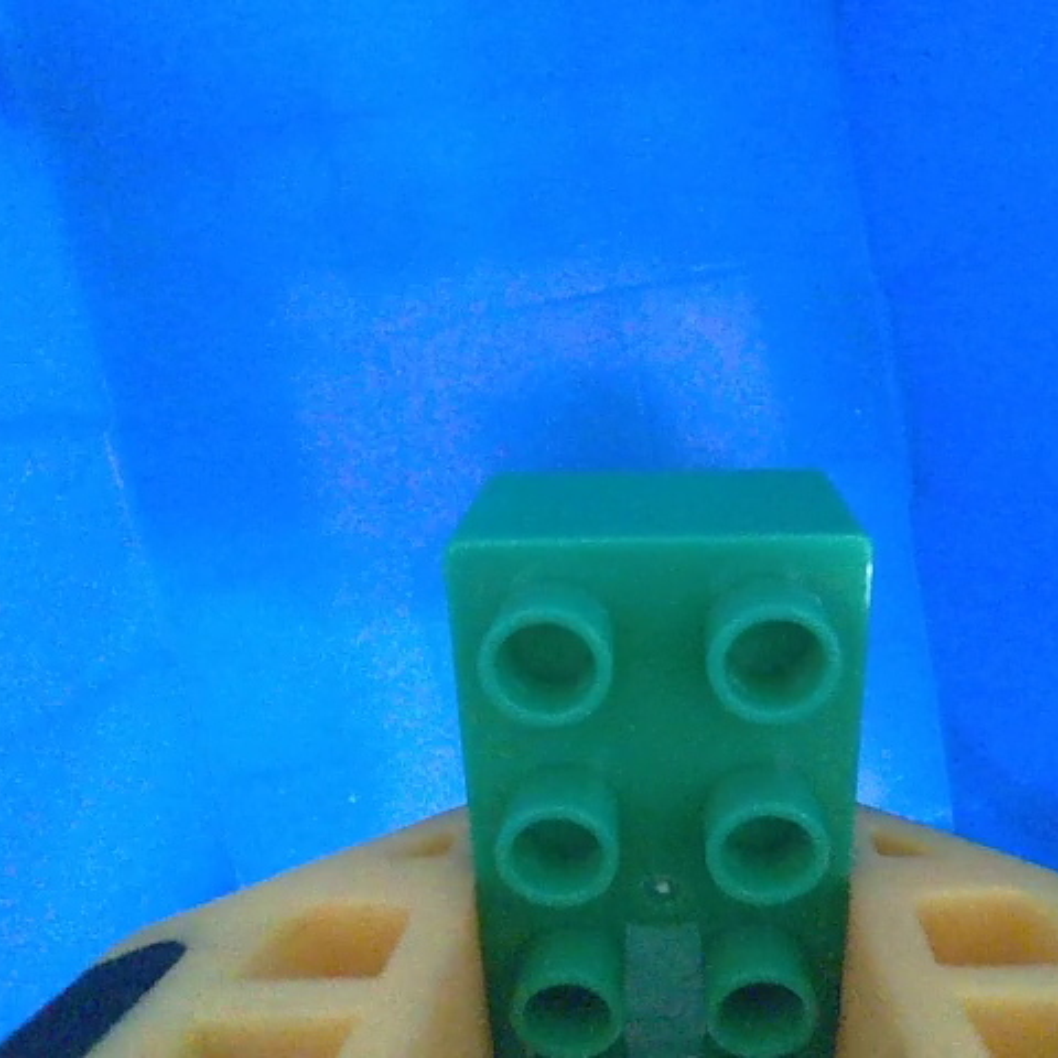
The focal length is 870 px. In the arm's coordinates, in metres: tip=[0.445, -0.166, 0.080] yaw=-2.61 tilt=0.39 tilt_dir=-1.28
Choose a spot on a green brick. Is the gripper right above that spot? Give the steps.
Green brick: at (662, 627)
Spot straight below the gripper: (657, 855)
Error right in the image ≈ -0.002 m
Error up in the image ≈ 0.029 m
Image right, in the arm's axes = (cos(yaw), sin(yaw)) = (cos(-2.61), sin(-2.61)) = (-0.862, -0.507)
Image up, in the arm's axes = (-sin(yaw), cos(yaw)) = (0.507, -0.862)
Move = error right × image right + error up × image up = -0.002 × (-0.862, -0.507) + 0.029 × (0.507, -0.862) = (0.016, -0.024) m
Goal = tip + move = (0.445, -0.166) + (0.016, -0.024) = (0.461, -0.190) m
Length of the move = √(0.016² + (-0.024)²) = 0.029 m
Lined up (within 0.02 m)? 0.029 ≥ 0.02, so no
